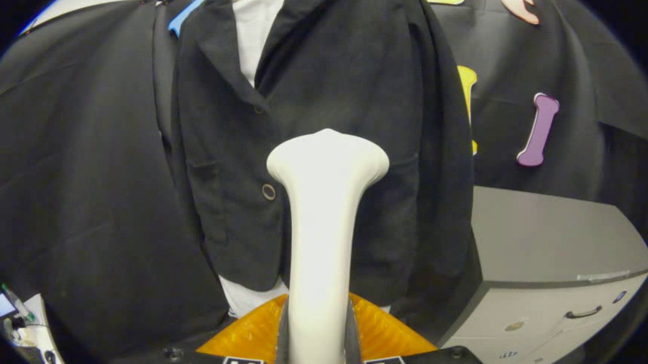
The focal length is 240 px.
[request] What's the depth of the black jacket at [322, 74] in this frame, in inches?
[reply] 10.3
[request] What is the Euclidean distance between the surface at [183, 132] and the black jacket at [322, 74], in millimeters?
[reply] 258
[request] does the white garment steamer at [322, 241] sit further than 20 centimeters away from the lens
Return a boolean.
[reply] false
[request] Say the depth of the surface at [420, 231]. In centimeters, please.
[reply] 32.7
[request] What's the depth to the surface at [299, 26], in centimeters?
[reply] 23.7
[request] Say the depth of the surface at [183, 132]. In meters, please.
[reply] 0.357
